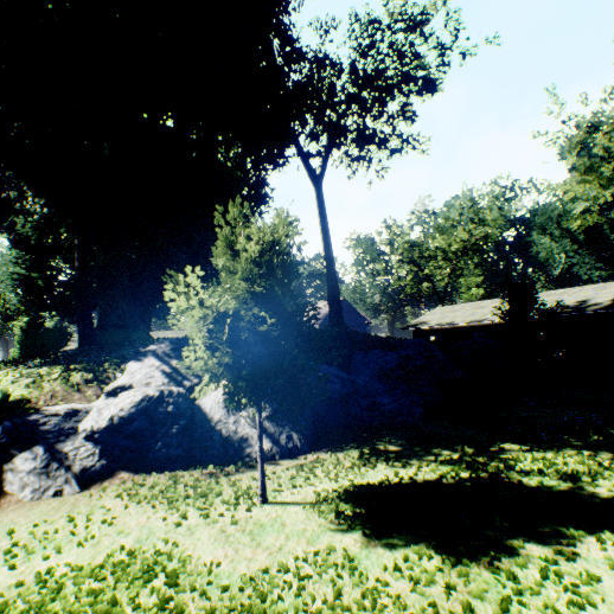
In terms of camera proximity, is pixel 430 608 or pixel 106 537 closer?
pixel 430 608

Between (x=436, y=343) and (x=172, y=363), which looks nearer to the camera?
(x=172, y=363)

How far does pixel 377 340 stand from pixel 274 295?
1163 cm

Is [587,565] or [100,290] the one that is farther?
[100,290]

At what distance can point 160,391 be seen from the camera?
29.0 feet

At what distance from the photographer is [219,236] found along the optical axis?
6.47m

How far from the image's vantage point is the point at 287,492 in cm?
669

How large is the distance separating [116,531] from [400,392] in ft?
30.6

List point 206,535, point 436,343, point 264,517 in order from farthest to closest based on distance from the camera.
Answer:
point 436,343 > point 264,517 > point 206,535

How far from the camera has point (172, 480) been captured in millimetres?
7523

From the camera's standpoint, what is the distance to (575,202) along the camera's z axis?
208 ft

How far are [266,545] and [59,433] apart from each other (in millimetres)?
5779

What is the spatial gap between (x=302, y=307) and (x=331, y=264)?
13024 mm

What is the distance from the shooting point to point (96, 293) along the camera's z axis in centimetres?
3281

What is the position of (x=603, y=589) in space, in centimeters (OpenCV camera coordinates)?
(286, 275, 392)

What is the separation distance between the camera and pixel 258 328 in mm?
6042

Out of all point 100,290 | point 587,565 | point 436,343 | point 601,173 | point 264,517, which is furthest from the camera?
point 601,173

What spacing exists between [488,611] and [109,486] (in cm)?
678

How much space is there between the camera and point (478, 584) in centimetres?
403

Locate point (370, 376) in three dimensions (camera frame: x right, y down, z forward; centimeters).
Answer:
(207, 233, 1283)

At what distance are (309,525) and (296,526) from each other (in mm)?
186

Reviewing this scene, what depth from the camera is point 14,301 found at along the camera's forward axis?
3064 cm

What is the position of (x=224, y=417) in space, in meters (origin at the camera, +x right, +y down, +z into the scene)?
(-2.01, 2.69, 9.06)
